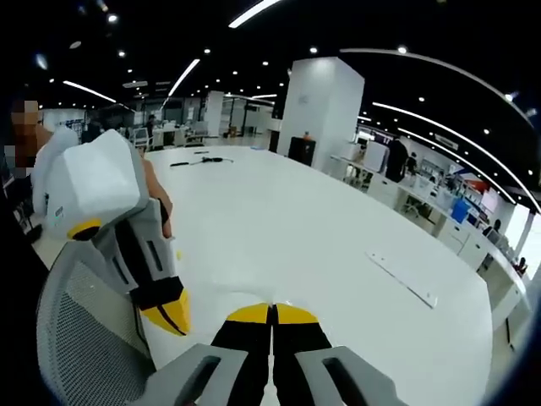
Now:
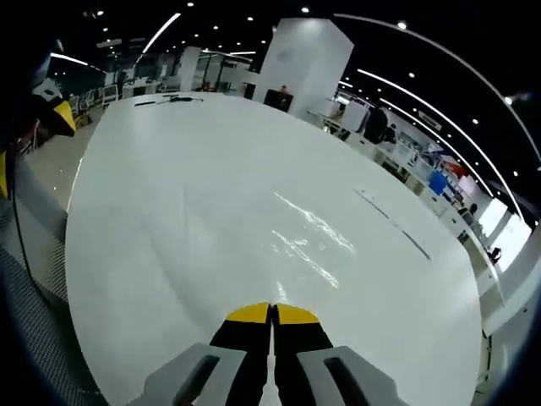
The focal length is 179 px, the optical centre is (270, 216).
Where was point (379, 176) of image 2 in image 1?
[395, 227]
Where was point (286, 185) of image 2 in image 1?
[304, 262]
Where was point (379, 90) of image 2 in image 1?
[395, 120]
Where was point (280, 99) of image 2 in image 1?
[304, 146]
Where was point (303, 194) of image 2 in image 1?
[318, 269]
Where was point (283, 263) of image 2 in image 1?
hidden
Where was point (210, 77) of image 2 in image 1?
[236, 121]
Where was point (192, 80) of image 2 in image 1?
[219, 125]
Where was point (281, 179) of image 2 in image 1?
[300, 257]
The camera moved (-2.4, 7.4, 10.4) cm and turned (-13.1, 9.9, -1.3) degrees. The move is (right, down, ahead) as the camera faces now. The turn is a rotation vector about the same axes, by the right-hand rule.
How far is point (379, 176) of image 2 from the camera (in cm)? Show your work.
Match in image 1: (395, 227)
Lens distortion: too large to triangulate
Depth ≈ 67.0 cm
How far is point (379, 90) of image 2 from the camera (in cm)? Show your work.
Match in image 1: (395, 120)
Lens distortion: too large to triangulate
Depth ≈ 378.7 cm
